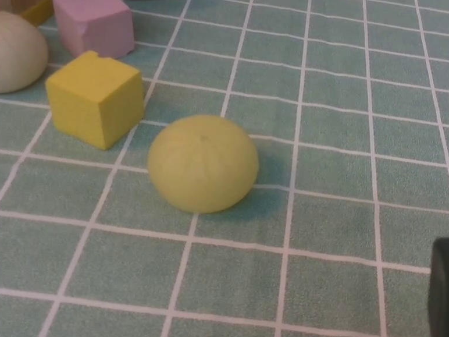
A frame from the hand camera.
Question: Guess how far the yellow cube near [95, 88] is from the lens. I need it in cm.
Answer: Around 27.9 centimetres

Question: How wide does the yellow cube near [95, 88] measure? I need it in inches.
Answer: Around 2.1 inches

